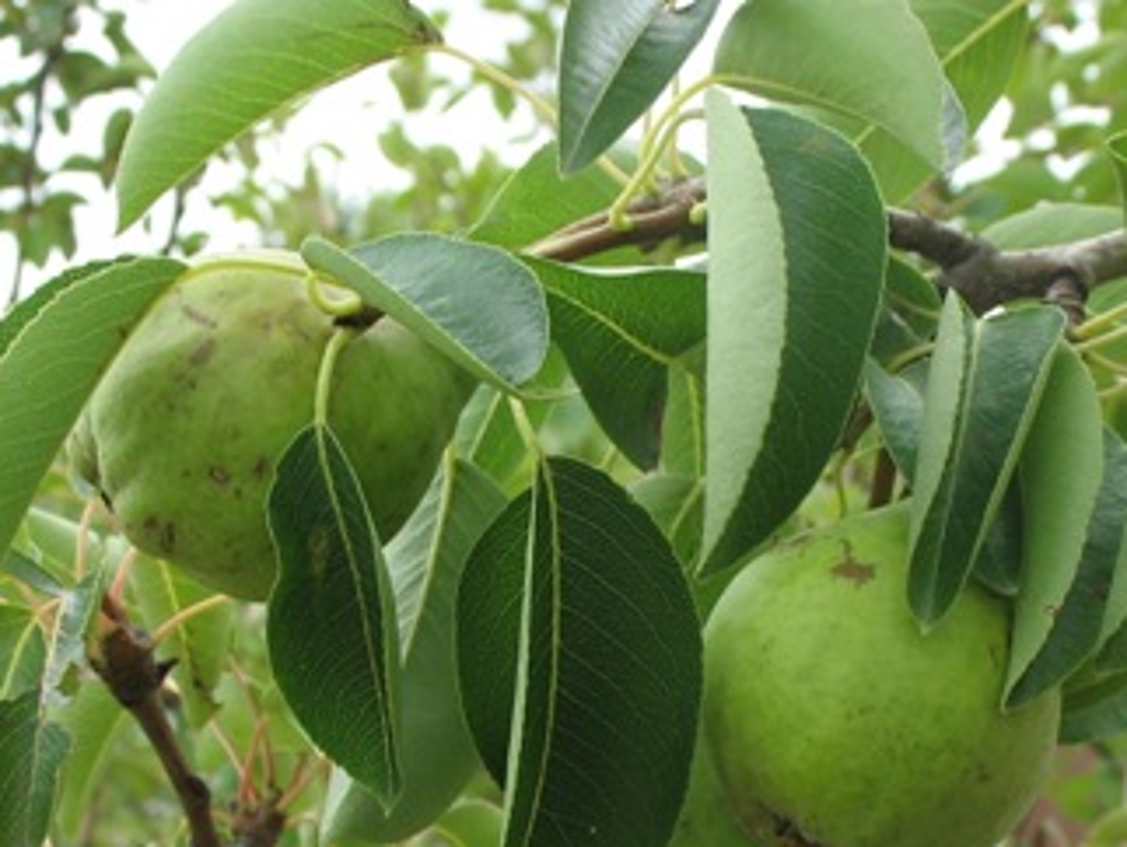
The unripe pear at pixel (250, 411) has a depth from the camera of 0.51 metres.
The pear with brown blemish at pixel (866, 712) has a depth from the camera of 0.50 metres.
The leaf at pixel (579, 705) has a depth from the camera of 0.50 metres.
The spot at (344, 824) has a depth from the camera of 0.55 metres.
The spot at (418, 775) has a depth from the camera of 0.54 metres.
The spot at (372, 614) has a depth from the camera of 0.49 metres.
